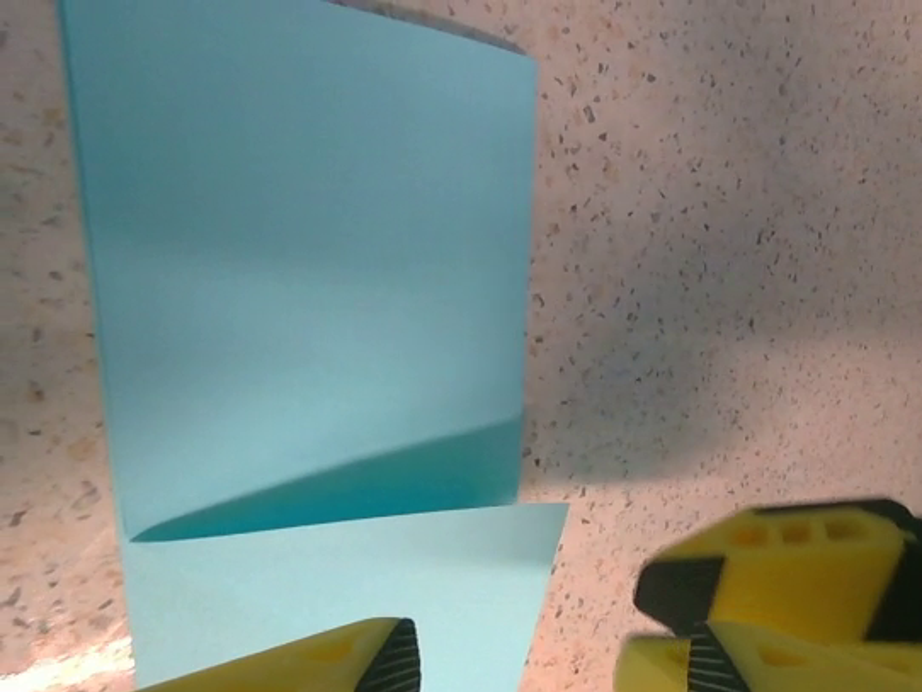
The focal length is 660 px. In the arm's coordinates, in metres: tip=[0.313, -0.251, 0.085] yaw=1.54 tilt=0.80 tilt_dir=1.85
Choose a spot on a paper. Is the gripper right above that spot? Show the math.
Paper: at (308, 169)
Spot straight below the gripper: (315, 500)
Error right in the image ≈ 0.004 m
Error up in the image ≈ 0.070 m
Image right, in the arm's axes = (cos(yaw), sin(yaw)) = (cos(1.54), sin(1.54)) = (0.031, 1.000)
Image up, in the arm's axes = (-sin(yaw), cos(yaw)) = (-1.000, 0.031)
Move = error right * image right + error up * image up = 0.004 * (0.031, 1.000) + 0.070 * (-1.000, 0.031) = (-0.070, 0.006) m
New position = tip + move = (0.313, -0.251) + (-0.070, 0.006) = (0.243, -0.245) m
Length of the move = sqrt((-0.070)^2 + 0.006^2) = 0.070 m
Lined up (within 0.02 m)? 0.070 >= 0.02, so no
